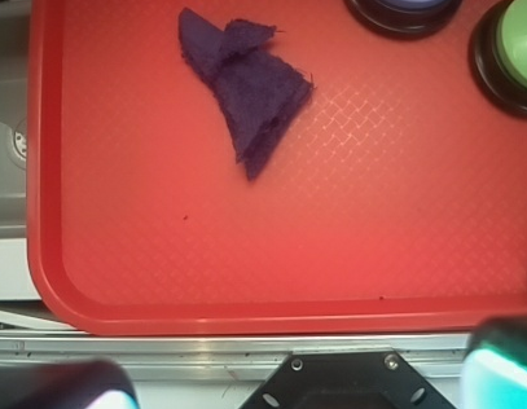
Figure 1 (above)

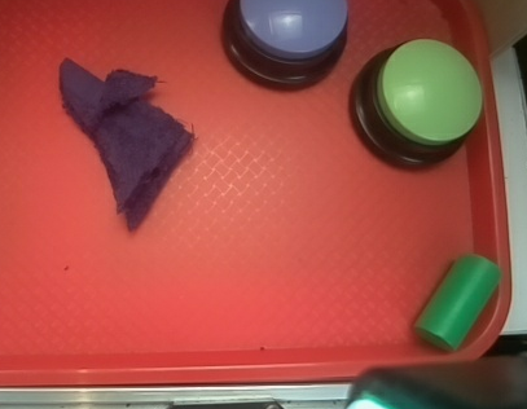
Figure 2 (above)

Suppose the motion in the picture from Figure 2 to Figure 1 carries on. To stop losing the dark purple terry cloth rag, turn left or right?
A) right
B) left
A) right
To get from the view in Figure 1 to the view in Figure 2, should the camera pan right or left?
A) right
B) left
A) right
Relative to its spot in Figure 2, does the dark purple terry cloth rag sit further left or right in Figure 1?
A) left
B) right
B) right
